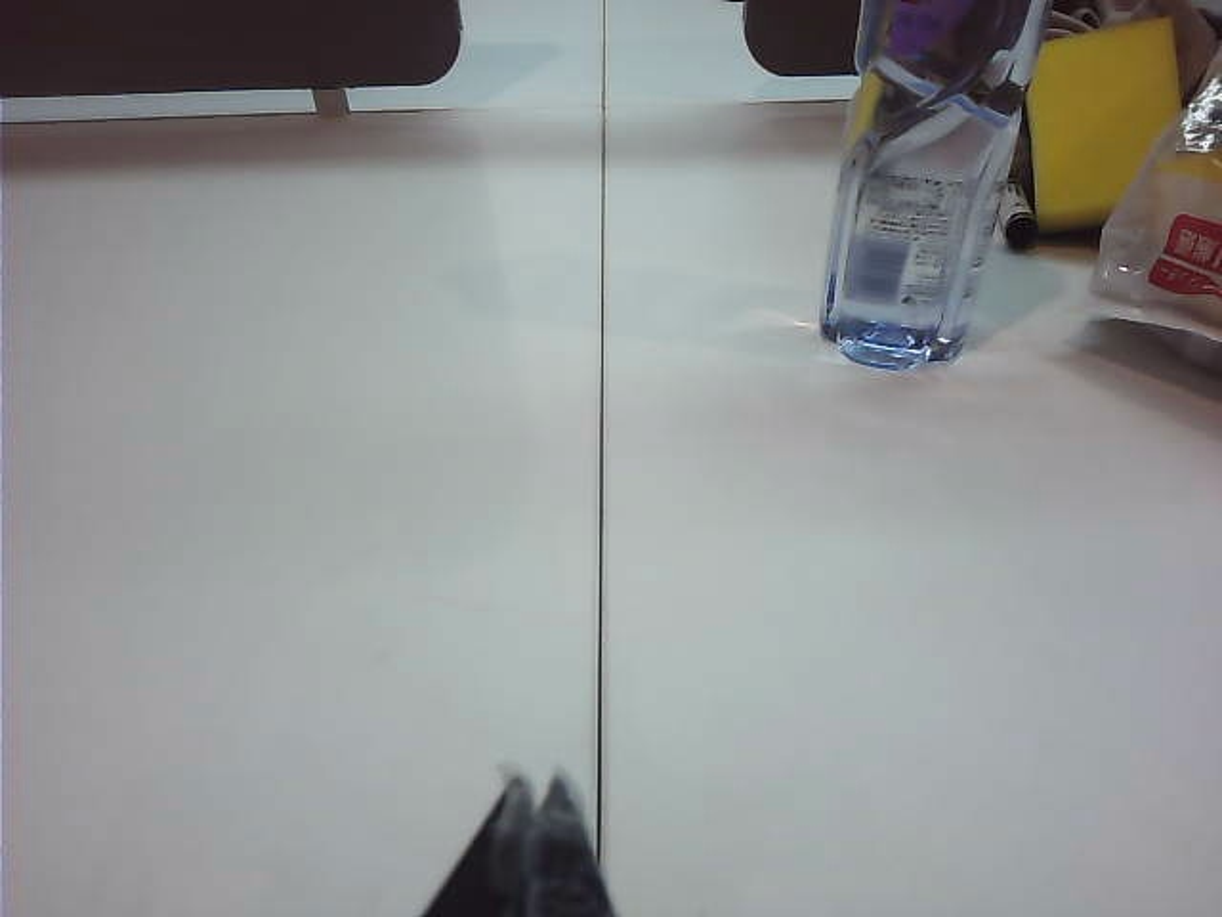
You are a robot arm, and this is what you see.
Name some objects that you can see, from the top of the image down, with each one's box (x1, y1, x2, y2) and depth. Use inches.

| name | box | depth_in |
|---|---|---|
| clear plastic bottle | [821, 0, 1050, 369] | 12.4 |
| yellow sponge | [1027, 19, 1180, 231] | 17.7 |
| clear plastic bag | [1092, 63, 1222, 342] | 13.8 |
| black marker | [999, 181, 1039, 250] | 18.6 |

